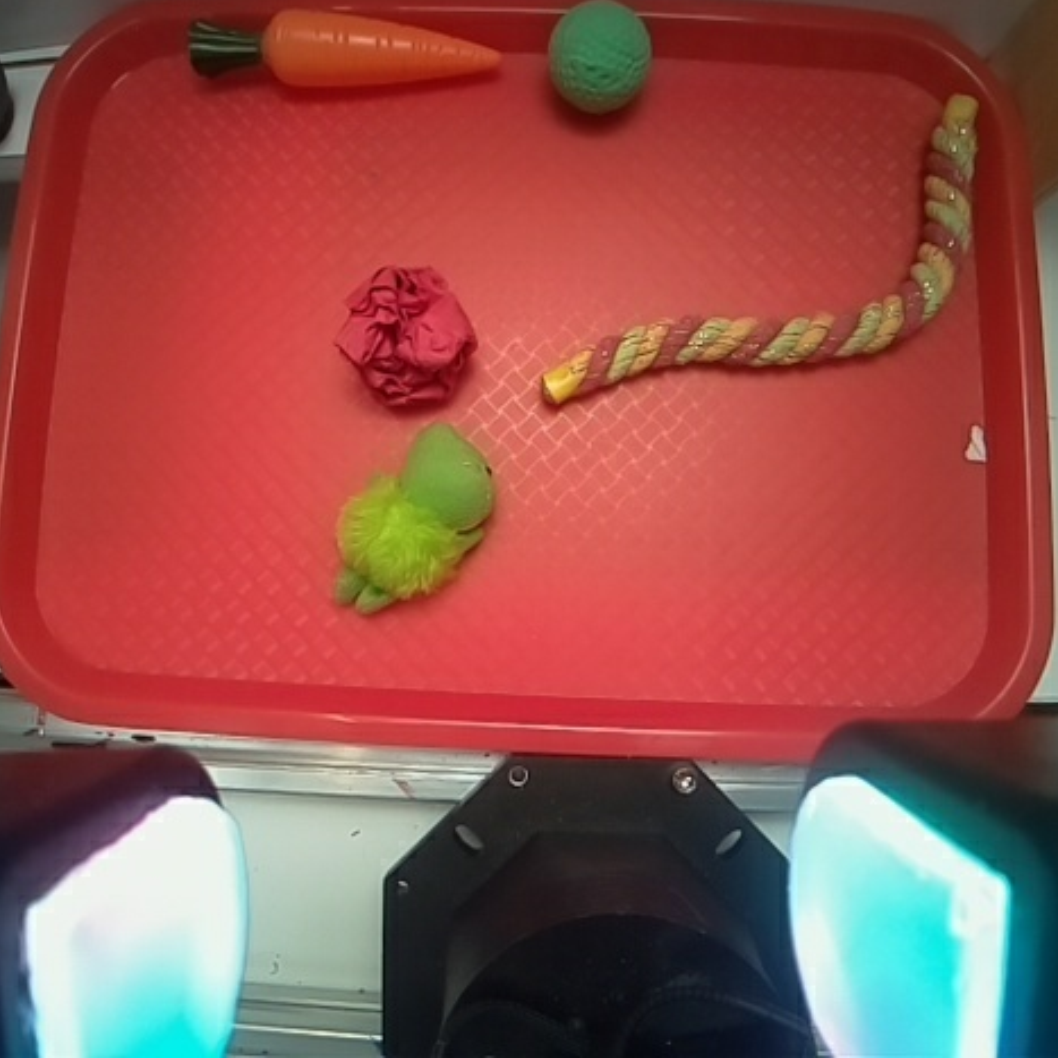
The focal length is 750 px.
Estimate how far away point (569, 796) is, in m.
0.264
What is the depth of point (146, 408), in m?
0.298
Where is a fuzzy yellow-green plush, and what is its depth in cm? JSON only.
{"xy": [415, 522], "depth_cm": 27.2}
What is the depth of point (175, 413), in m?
0.297
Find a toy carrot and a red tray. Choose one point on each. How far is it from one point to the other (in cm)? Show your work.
Toy carrot: at (356, 48), depth ≈ 29.8 cm
Red tray: at (753, 608), depth ≈ 28.4 cm
Offset across the image ≈ 27.5 cm
Depth offset = 29.8 - 28.4 = 1.4 cm
Distance = √(offset across the image² + depth offset²) = √(27.5² + 1.4²) = 27.5 cm
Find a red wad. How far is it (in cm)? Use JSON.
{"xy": [406, 336], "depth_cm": 27.3}
